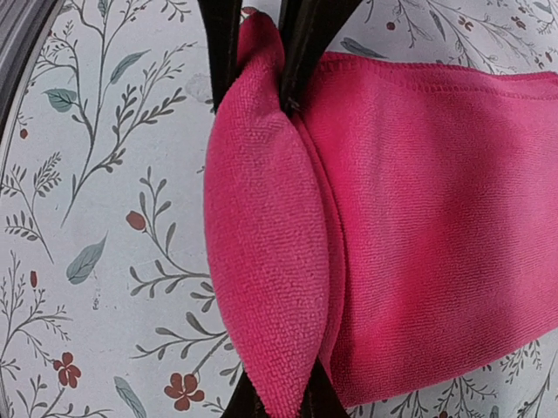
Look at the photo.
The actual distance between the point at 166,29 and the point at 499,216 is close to 20.5cm.
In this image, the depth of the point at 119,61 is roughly 13.9cm.
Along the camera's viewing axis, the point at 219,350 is 11.1cm out.
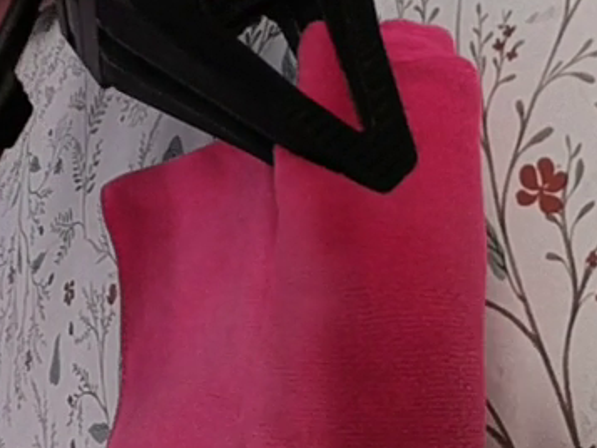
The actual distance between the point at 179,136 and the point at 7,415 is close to 27.6cm.
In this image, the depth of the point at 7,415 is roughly 38.7cm.
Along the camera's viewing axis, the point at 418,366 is 11.8cm out.
